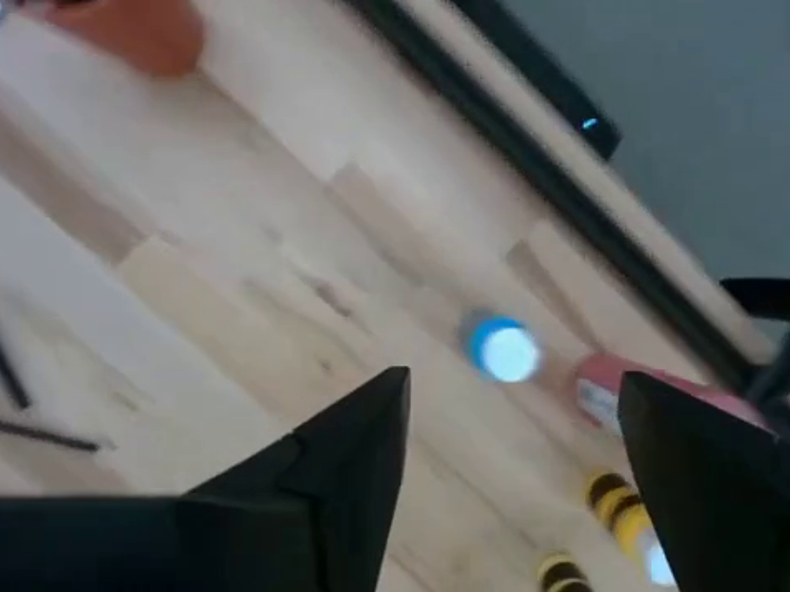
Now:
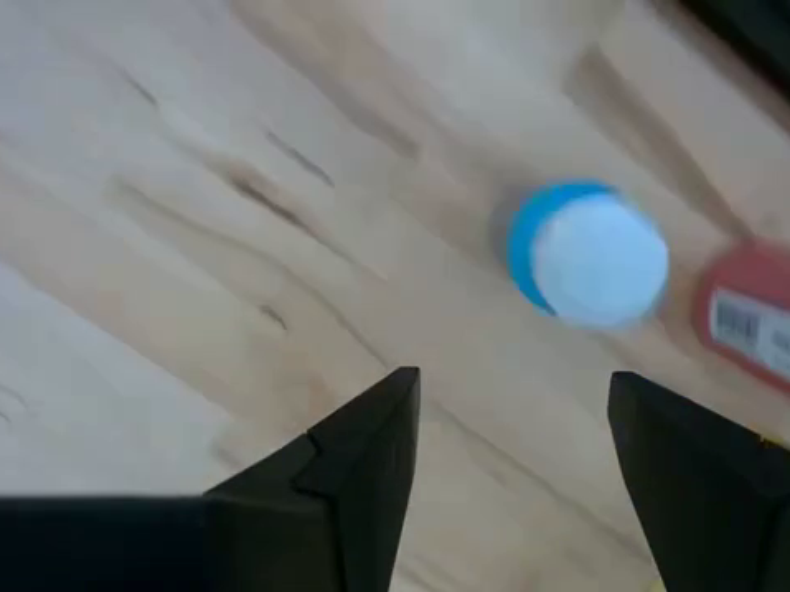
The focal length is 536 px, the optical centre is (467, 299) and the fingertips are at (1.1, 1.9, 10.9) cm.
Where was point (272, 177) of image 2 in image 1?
[339, 289]
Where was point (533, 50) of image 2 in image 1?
[491, 238]
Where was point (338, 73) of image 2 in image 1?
[387, 239]
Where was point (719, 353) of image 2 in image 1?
[581, 413]
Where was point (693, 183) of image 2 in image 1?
[572, 318]
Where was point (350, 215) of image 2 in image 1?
[380, 315]
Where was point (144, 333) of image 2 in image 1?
[242, 370]
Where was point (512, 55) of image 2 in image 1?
[479, 239]
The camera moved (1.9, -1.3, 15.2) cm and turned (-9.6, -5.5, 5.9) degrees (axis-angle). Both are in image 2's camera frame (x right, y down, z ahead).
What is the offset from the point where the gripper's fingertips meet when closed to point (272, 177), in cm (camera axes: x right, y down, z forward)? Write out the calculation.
Match in image 1: (339, 289)
Lens distortion: small
Corrected for the turn = (339, 289) rotated by (9.6, 5.5, -5.9) degrees = (386, 210)
Parallax in x = 386 − 272 = 114 px
Pixels from centre = 386 − 467 = -81 px
Depth = (focal length × move right − pixels from centre × move ahead) / parallax = (536 × 1.9 − (-81) × 15.2) / 114 = (1018.4 − (-1231.2)) / 114 = 2249.6 / 114 = 19.7 cm
Right of the camera = (x − centre x) × depth / focal length = (272 − 467) × 19.7 / 536 = -7.2 cm
Down from the camera = (y − centre y) × depth / focal length = (177 − 299) × 19.7 / 536 = -4.5 cm
From the fingertips = (right, down, depth) − fingertips = (-7.2, -4.5, 19.7) − (1.1, 1.9, 10.9) = (-8.3, -6.4, 8.8) cm
Between the fingers? no
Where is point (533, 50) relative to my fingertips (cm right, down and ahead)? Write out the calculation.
Match in image 1: (491, 238)
Lens distortion: small
Corrected for the turn = (491, 238) rotated by (9.6, 5.5, -5.9) degrees = (533, 139)
Parallax in y = 139 − 50 = 89 px
Pixels from centre = 139 − 299 = -160 px
Depth = (focal length × move down − pixels from centre × move ahead) / parallax = (536 × (-1.3) − (-160) × 15.2) / 89 = (-696.8 − (-2432)) / 89 = 1735.2 / 89 = 19.5 cm
Right of the camera = (x − centre x) × depth / focal length = (533 − 467) × 19.5 / 536 = 2.4 cm
Down from the camera = (y − centre y) × depth / focal length = (50 − 299) × 19.5 / 536 = -9.1 cm
From the fingertips = (right, down, depth) − fingertips = (2.4, -9.1, 19.5) − (1.1, 1.9, 10.9) = (1.3, -11.0, 8.6) cm
Between the fingers? no
